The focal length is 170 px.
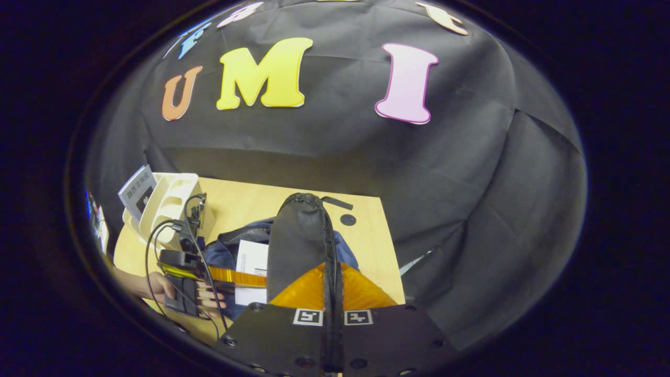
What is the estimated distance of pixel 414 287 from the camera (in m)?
0.84

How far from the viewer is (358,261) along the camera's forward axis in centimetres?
45.8

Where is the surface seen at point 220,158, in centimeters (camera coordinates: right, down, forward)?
(-48.3, -22.6, 60.5)

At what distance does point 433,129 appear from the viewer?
0.42 meters

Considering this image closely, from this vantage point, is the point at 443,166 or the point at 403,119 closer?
the point at 403,119

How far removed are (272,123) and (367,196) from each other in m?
0.48

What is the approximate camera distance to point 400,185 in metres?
0.60

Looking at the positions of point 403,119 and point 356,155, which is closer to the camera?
point 403,119

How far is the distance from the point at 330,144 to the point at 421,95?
33.7 cm

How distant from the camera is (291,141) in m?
0.53

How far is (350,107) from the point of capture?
428 mm

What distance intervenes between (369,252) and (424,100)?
0.53 metres

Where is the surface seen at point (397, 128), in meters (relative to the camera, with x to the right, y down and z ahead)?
(0.193, -0.261, 0.447)

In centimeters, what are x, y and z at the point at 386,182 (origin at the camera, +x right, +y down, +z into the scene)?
(19.7, -9.4, 61.1)

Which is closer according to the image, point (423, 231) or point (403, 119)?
point (403, 119)

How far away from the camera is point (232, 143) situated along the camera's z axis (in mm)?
551

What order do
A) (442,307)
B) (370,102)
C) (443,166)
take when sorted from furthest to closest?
1. (442,307)
2. (443,166)
3. (370,102)

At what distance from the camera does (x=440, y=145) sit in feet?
1.47

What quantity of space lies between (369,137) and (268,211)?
1.441ft

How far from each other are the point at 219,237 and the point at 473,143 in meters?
0.84

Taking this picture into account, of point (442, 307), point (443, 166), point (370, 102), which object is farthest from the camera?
point (442, 307)

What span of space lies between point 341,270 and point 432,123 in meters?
0.53

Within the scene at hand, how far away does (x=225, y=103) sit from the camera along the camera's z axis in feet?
1.45
